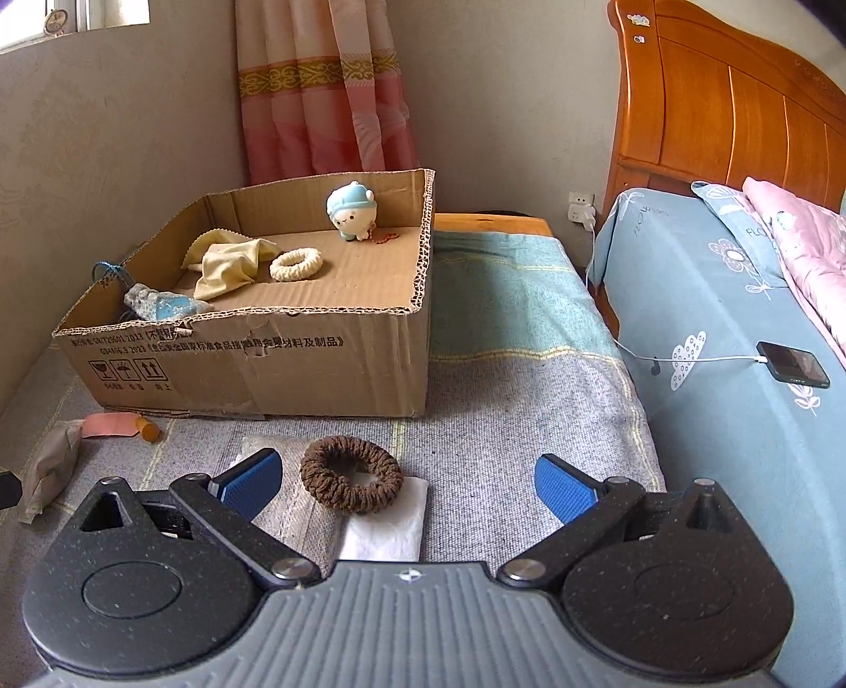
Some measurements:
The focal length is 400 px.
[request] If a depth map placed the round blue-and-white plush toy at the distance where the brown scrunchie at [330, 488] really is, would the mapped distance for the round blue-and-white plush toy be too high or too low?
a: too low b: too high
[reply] a: too low
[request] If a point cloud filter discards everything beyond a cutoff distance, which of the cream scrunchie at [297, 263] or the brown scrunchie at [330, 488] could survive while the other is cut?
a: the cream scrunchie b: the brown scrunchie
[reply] b: the brown scrunchie
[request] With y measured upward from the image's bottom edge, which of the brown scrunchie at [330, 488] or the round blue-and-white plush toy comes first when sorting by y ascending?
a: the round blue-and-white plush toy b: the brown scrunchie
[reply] b: the brown scrunchie
